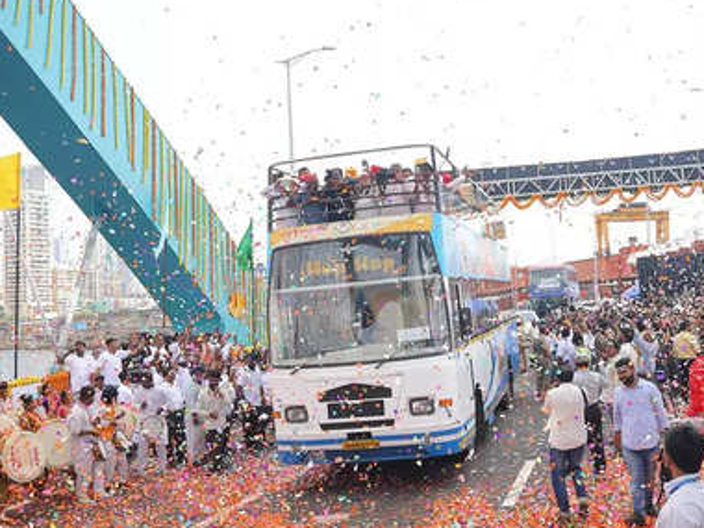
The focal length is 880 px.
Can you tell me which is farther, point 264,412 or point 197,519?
point 264,412

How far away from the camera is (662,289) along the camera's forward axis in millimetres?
39092

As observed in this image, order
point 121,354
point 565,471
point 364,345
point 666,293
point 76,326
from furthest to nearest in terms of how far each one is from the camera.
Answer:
point 666,293, point 76,326, point 121,354, point 364,345, point 565,471

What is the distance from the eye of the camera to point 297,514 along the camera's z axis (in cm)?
1031

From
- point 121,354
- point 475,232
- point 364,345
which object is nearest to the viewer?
point 364,345

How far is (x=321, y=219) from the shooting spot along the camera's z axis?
1220 centimetres

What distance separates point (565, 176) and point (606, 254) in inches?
889

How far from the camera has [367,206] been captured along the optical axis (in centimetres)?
1209

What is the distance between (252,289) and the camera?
2655 centimetres

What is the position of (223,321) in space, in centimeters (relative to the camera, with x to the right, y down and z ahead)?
(-363, 163, 2505)

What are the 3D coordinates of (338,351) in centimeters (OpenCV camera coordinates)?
(-17, 111, 1117)

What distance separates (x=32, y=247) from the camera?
24046 millimetres

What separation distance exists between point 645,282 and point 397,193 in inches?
1238

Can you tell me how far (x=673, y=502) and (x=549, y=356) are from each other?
16.4m

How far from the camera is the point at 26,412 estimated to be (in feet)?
39.6

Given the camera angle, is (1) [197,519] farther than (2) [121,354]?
No

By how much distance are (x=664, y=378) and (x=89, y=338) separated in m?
19.1

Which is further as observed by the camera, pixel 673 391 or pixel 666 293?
pixel 666 293

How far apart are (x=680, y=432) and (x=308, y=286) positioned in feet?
25.3

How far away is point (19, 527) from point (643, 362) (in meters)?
10.4

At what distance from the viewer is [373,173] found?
12.3m

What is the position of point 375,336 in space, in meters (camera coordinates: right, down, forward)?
(0.30, 0.91, 11.09)

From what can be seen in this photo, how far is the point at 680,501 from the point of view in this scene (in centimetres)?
379
